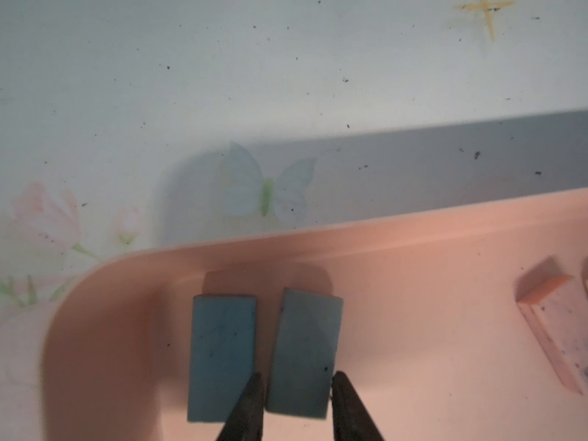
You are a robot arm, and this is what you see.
the grey-blue eraser near column 304, row 344 z distance from camera (centimeters):
9.4
dist pixel column 376, row 213 to the grey-blue eraser near column 304, row 344 (centimeters):
6.2
pixel column 351, row 297 z-depth (centimeters):
10.7
